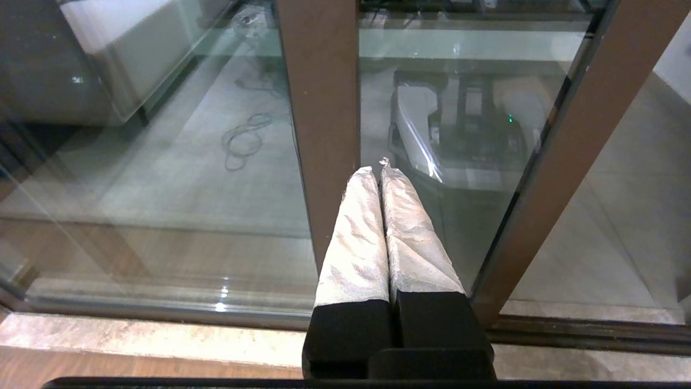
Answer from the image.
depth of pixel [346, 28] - 30.3 centimeters
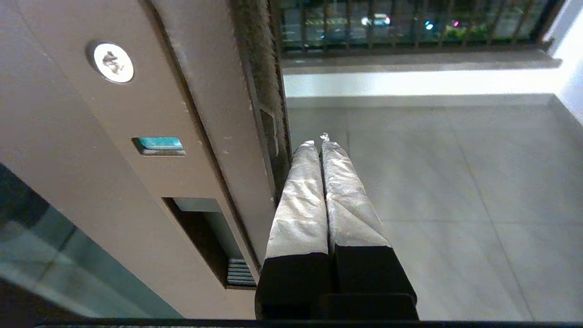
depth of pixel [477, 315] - 109.0 centimeters
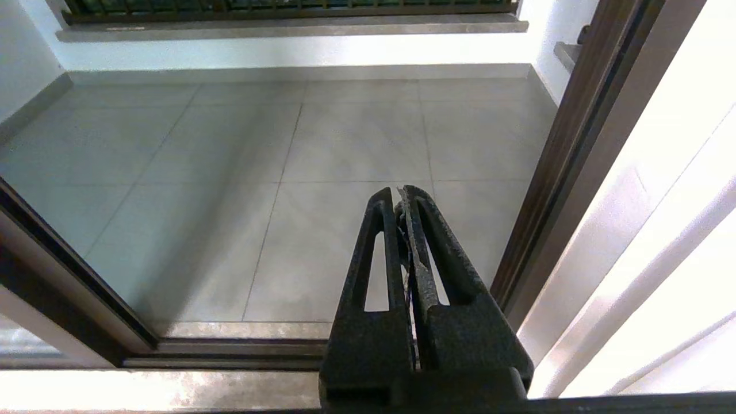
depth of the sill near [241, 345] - 102.1 centimeters
